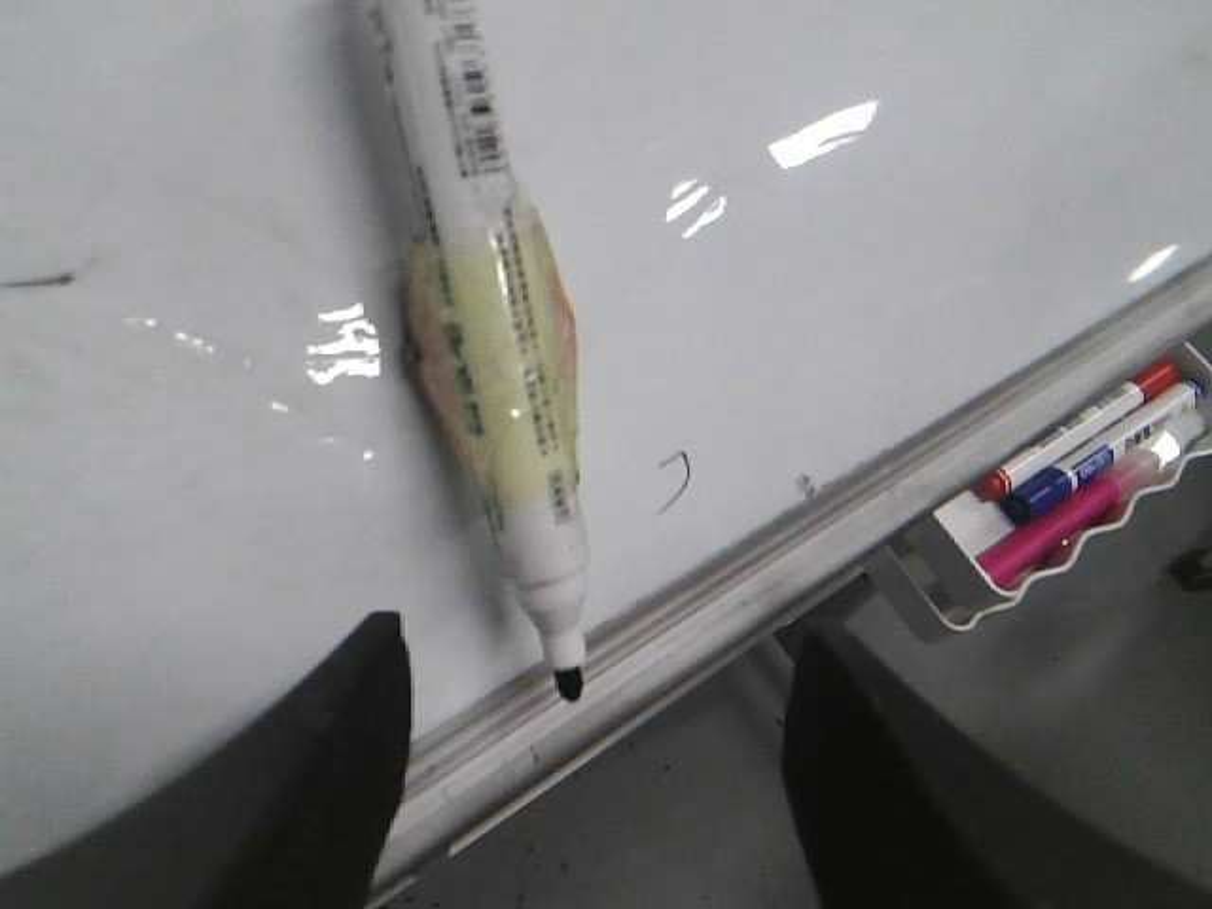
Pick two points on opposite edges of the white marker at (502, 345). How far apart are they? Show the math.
Actual size ≈ 3.0 cm
Opposite edges: (418, 360), (575, 333)
Apparent size = √((575 - 418)² + (360 - 333)²) = 159 px
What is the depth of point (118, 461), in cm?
15.3
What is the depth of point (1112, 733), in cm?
116.9
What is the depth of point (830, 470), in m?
0.229
